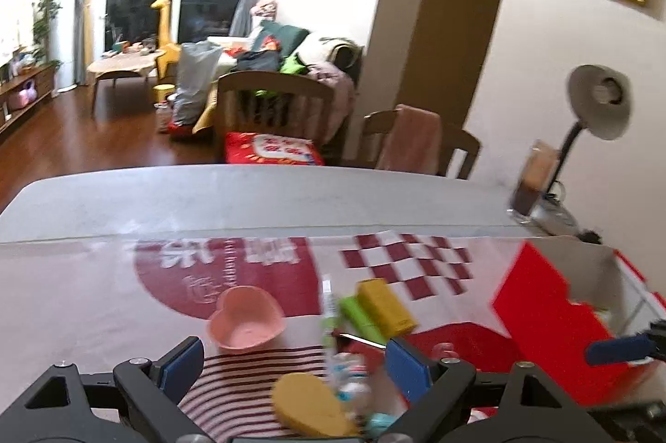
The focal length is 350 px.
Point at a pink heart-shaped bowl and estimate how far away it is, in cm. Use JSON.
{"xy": [246, 319], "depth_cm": 32.7}
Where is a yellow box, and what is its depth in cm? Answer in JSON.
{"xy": [386, 307], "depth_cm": 33.2}
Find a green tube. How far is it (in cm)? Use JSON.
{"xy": [361, 319], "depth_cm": 33.6}
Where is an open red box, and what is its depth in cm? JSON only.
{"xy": [566, 321], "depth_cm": 27.3}
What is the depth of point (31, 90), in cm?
248.1
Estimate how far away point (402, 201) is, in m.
0.57
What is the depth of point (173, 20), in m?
3.50
